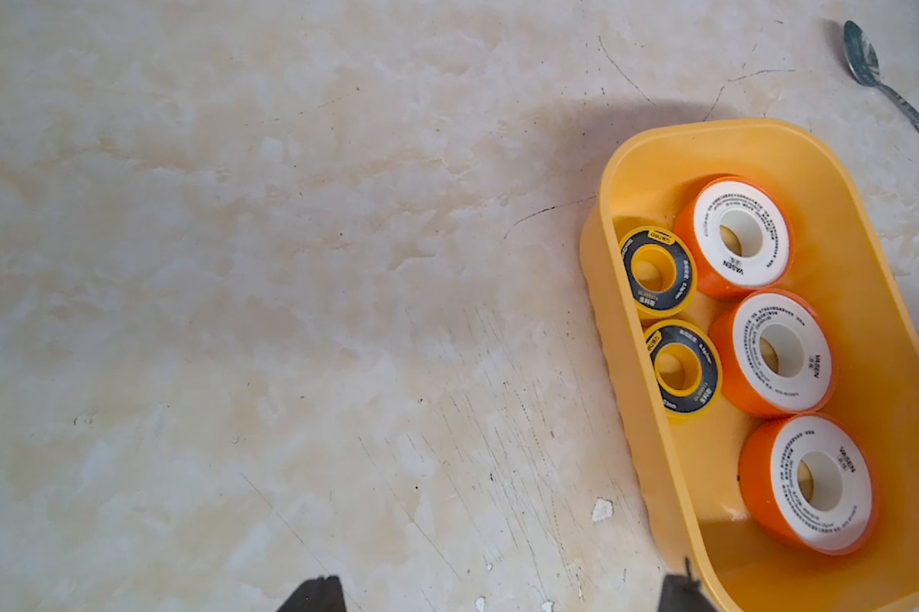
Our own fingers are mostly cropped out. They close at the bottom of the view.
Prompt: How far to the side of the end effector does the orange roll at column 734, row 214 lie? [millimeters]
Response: 155 millimeters right

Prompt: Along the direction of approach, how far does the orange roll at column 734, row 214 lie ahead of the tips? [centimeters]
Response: 25.9 centimeters

